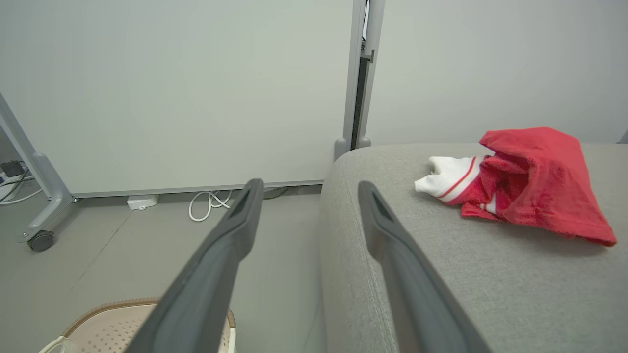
Can you tell how far the spot at [44, 178] is from the camera in centimeters?
=> 72.8 centimetres
depth of the spot at [101, 280]
(Unit: centimeters)
=> 61.1 centimetres
Where along the depth axis is the spot at [467, 214], counting from the camera in centimeters?
=> 28.9 centimetres
If I'm looking through this camera, how far away is the spot at [145, 172] in centimeters?
=> 77.3 centimetres
Looking at this photo, what's the depth of the spot at [451, 72] in centimeters?
=> 67.6 centimetres
Checking: how far is the spot at [342, 265] from my camera right now in centimeters?
=> 31.4 centimetres
